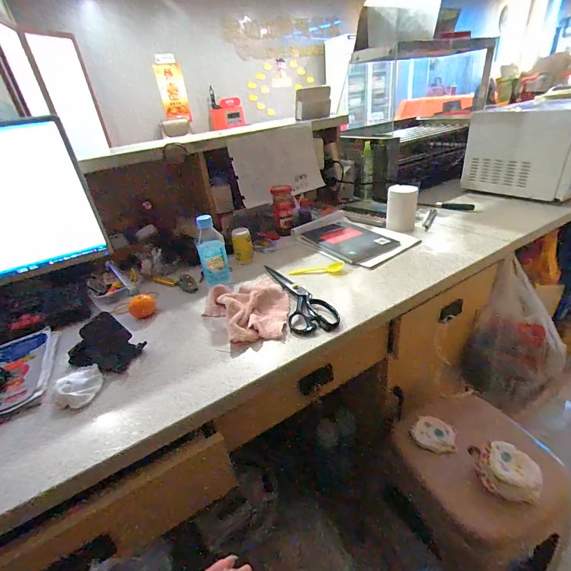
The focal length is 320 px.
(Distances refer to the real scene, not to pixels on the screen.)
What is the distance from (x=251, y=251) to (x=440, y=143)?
0.847 meters

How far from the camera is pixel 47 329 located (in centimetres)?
68.4

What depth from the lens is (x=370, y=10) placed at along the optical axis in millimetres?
984

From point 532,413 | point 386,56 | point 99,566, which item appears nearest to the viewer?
point 99,566

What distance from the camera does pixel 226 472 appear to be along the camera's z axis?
1.778 feet

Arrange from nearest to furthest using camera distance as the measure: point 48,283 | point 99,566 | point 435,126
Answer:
1. point 99,566
2. point 48,283
3. point 435,126

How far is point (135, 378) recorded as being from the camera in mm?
541

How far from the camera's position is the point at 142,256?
2.710 ft

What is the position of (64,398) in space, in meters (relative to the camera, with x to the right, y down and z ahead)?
(-0.344, 0.176, 0.501)

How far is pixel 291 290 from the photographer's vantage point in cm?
70.4

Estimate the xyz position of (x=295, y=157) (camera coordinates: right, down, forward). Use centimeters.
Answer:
(3.2, -40.1, 101.2)

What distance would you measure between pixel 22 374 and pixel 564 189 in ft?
4.530

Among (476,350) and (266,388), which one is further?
(476,350)

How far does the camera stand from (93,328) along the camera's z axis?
1.972 feet

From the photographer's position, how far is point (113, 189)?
0.754 metres

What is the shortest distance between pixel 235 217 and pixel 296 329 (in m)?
0.499

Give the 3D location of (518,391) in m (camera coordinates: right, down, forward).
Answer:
(0.644, 0.294, 0.892)

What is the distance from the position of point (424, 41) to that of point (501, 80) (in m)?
0.907

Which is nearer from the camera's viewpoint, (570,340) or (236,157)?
(236,157)

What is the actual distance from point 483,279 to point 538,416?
0.802 m

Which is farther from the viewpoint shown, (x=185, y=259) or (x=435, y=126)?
(x=435, y=126)

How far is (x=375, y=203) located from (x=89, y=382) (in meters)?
0.966

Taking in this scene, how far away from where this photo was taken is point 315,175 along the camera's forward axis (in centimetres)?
107.0
